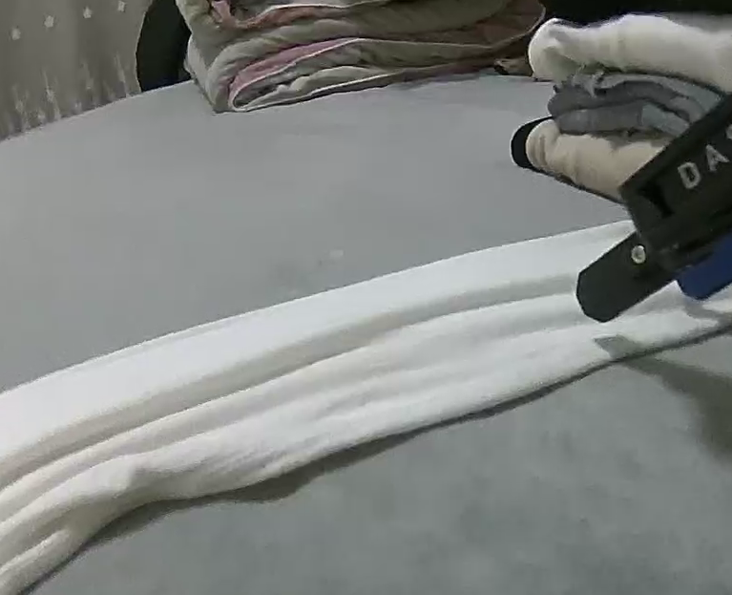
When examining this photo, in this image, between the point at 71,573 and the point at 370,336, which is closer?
the point at 71,573

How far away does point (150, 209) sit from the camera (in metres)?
0.487

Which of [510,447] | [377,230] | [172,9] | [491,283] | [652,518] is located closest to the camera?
[652,518]

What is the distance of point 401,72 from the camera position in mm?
913

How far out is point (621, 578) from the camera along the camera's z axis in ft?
0.466

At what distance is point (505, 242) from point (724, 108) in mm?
212

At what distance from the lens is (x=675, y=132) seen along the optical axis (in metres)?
0.344

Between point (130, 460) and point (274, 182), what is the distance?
1.068 feet

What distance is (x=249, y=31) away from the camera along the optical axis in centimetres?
89.7

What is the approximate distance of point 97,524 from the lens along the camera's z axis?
182mm

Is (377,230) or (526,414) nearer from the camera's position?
(526,414)

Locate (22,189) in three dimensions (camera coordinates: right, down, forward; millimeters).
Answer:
(-362, -126, 674)

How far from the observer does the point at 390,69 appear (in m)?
0.914

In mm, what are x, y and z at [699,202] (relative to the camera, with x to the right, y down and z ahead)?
(71, -23, 142)

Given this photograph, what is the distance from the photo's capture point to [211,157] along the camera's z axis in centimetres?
61.8

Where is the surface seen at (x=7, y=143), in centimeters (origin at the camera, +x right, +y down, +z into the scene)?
(-64.3, -29.4, 112.0)

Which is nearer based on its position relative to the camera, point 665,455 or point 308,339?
point 665,455

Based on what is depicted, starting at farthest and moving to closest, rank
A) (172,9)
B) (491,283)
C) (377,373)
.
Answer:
(172,9) → (491,283) → (377,373)

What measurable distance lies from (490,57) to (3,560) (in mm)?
903

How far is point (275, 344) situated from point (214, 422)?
0.046 metres

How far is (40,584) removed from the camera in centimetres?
16.5

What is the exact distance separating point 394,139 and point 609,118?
0.229 metres

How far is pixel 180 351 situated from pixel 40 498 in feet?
0.282
